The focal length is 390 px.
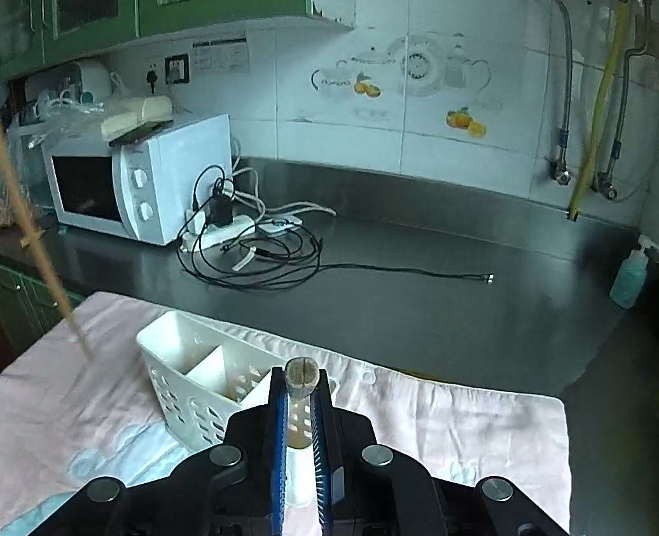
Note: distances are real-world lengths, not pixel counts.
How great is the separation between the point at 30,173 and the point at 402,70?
1116mm

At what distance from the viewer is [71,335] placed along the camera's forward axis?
1.734ft

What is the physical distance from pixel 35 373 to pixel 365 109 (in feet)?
2.88

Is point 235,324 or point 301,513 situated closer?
point 301,513

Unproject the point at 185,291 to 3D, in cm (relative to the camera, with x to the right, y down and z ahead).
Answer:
(-26.5, 4.3, 68.9)

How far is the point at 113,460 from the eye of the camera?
35.8 centimetres

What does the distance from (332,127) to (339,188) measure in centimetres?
15.7

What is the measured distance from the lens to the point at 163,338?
0.38 meters

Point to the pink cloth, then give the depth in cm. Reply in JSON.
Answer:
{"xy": [454, 423], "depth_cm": 43.8}

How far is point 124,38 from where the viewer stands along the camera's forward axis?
631 mm

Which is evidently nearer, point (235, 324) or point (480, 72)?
point (235, 324)

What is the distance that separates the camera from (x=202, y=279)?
724mm

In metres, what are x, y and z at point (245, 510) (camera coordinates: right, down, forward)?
(-0.015, 0.045, 0.062)

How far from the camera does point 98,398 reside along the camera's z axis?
0.43 m

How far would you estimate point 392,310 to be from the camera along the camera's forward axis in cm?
66.6

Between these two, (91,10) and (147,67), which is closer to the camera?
(91,10)

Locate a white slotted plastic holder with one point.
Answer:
(193, 378)

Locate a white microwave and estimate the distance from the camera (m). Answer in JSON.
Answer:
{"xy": [142, 177], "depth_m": 0.726}

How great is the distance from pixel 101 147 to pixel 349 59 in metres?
0.61

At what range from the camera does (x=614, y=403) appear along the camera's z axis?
467mm
